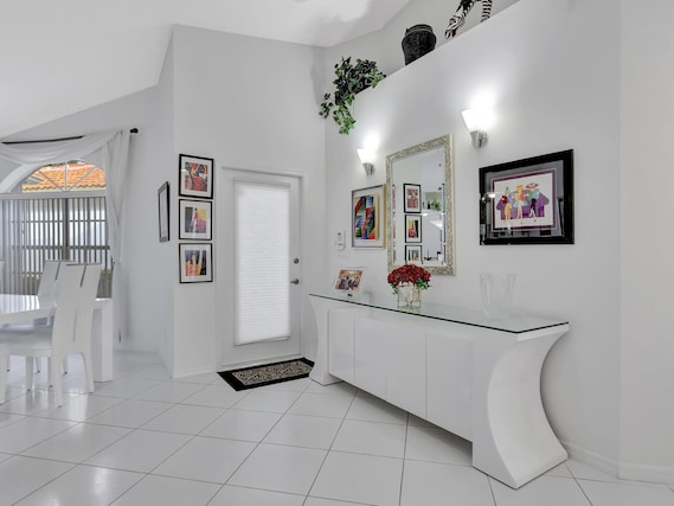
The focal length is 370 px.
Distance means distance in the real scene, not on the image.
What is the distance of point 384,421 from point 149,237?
11.1ft

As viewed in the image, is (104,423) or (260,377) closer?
(104,423)

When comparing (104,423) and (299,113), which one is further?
(299,113)

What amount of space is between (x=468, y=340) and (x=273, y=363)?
8.03 ft

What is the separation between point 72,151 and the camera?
457cm

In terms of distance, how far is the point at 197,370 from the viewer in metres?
3.59

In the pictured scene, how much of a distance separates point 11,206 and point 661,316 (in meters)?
6.87

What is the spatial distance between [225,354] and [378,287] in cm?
170

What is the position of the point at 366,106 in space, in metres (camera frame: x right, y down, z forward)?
(0.29, -1.43, 3.61)

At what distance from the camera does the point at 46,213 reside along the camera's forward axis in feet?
16.1

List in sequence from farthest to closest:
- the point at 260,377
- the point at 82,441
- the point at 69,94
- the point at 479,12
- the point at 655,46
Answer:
the point at 69,94
the point at 260,377
the point at 479,12
the point at 82,441
the point at 655,46

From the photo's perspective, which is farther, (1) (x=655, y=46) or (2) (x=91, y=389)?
(2) (x=91, y=389)

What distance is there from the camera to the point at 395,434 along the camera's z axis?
2.40 m

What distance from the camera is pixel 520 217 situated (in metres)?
2.31

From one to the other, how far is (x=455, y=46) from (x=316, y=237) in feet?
7.38

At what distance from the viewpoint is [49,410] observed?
109 inches

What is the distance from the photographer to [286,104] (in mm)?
3993

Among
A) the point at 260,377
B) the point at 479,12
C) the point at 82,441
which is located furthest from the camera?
the point at 260,377

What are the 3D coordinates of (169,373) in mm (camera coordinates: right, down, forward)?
(-1608, 1165, 3576)

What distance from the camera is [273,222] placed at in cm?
399

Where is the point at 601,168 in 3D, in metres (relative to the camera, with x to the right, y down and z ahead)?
(1.40, -0.44, 1.95)

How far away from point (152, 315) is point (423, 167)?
349cm

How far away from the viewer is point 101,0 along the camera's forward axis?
2.91 metres
